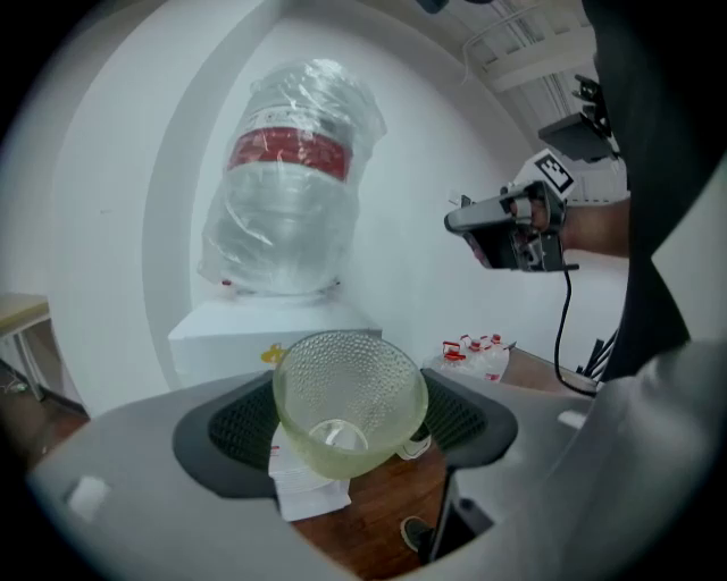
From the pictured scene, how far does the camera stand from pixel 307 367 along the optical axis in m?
0.086

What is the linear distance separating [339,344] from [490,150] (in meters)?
1.762

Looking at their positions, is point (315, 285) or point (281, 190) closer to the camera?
point (281, 190)

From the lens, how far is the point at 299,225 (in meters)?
0.221

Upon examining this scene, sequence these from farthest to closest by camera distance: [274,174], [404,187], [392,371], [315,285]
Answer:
1. [404,187]
2. [315,285]
3. [274,174]
4. [392,371]

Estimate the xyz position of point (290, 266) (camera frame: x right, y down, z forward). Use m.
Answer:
(-0.112, -0.034, 0.244)

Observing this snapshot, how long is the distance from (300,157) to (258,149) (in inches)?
2.40

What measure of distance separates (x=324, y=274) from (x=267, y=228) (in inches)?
4.76

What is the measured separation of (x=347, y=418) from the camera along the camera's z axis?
3.71 inches

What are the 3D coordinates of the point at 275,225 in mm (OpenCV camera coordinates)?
(-117, -83, 202)

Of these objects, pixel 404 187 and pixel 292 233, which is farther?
pixel 404 187

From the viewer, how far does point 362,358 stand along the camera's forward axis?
0.094 m

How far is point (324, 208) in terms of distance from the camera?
23.6 centimetres

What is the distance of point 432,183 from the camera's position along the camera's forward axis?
2.579 ft

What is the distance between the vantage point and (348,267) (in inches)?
26.34

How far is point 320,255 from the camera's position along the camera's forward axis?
10.46 inches

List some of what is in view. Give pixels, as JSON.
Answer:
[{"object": "clear dimpled glass cup", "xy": [341, 381]}]

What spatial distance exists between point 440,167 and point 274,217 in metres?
0.993
